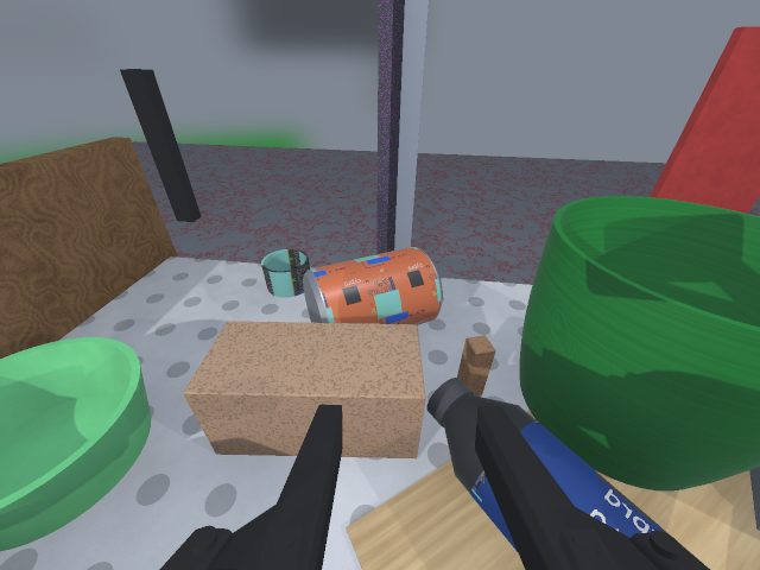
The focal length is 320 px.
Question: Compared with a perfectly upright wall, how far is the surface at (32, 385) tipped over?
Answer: About 12°

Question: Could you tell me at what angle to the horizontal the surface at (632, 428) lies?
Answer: About 84°

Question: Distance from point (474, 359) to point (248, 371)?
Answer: About 14.6 cm

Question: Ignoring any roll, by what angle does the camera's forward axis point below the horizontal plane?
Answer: About 35°

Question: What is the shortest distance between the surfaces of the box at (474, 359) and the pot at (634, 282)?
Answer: About 2.2 cm

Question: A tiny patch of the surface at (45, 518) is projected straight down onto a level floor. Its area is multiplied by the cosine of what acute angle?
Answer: About 78°

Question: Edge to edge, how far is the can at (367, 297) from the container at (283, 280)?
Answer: About 4.4 cm

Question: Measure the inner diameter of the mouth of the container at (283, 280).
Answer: About 4.6 cm

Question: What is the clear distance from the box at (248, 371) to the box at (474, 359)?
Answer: About 3.6 cm

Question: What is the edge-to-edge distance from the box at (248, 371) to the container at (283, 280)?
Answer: About 11.2 cm

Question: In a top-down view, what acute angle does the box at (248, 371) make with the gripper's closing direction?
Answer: About 1°

